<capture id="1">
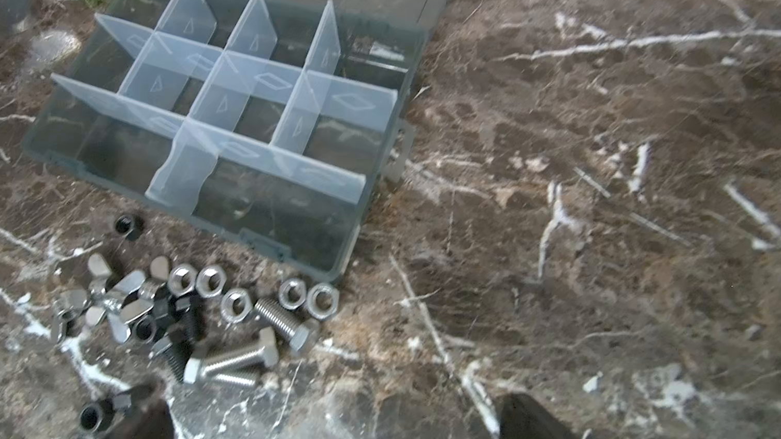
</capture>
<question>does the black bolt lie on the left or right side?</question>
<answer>Left</answer>
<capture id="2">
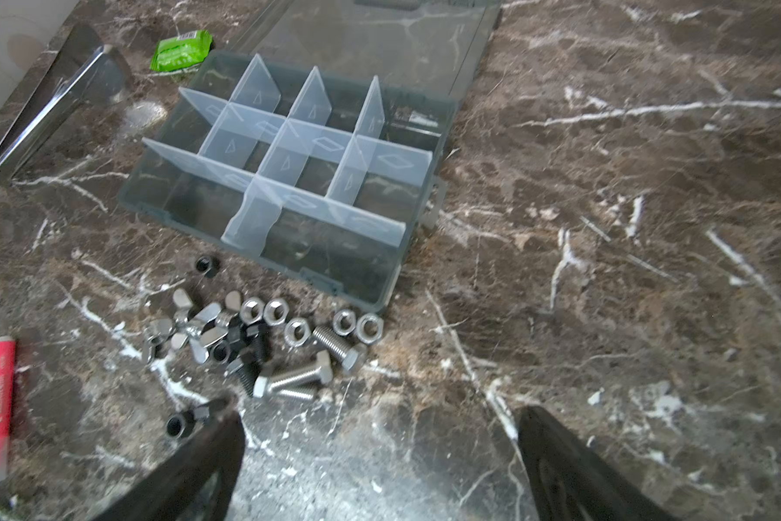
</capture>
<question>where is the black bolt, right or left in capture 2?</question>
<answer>Left</answer>
